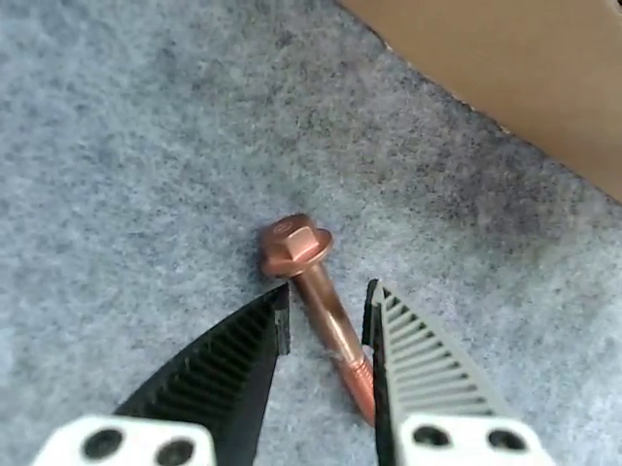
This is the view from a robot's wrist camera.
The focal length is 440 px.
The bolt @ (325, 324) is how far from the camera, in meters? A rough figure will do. 0.12 m
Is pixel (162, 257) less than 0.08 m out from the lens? No
